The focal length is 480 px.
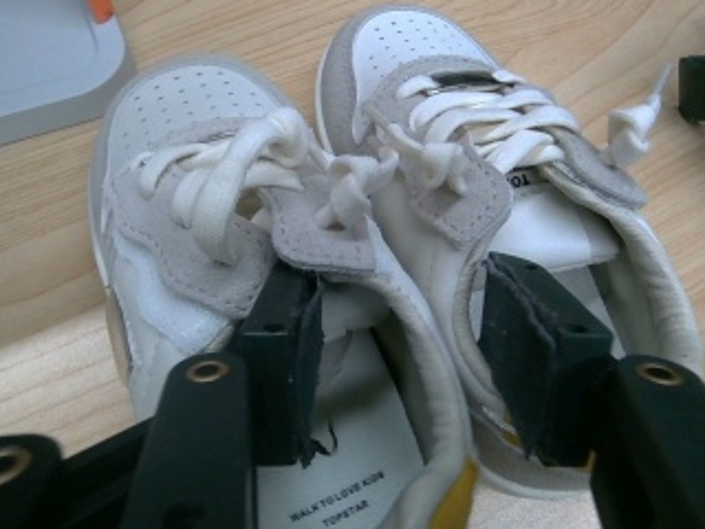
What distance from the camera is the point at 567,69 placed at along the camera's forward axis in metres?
0.200

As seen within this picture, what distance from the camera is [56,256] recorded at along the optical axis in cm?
15.2

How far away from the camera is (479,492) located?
136 millimetres

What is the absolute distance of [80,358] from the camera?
141 millimetres

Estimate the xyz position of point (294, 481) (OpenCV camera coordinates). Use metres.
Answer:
(-0.014, 0.052, 0.114)

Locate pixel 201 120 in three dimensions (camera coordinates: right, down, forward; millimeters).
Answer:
(-39, -38, 124)

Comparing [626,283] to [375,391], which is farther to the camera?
[375,391]

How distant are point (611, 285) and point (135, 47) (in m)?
0.185

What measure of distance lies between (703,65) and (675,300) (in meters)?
0.128

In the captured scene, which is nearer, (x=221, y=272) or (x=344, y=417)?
(x=221, y=272)

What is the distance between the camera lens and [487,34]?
0.666 feet

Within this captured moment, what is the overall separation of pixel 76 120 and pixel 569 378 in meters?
0.176

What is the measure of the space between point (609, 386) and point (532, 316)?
0.049ft

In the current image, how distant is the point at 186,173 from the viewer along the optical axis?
0.284 feet

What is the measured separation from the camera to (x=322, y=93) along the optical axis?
0.158 metres

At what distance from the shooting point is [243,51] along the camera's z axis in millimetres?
188

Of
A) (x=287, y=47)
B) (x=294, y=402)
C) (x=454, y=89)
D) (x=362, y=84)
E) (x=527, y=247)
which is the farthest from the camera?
(x=287, y=47)

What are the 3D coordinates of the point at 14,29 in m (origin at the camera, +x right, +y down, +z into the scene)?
(-0.121, -0.084, 0.169)

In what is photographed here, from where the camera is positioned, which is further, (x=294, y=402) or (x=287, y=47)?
(x=287, y=47)

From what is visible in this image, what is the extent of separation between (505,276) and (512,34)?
16.2 cm

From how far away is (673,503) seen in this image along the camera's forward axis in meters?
0.050

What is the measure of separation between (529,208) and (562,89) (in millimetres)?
124

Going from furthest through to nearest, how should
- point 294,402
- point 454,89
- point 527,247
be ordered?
point 454,89, point 527,247, point 294,402
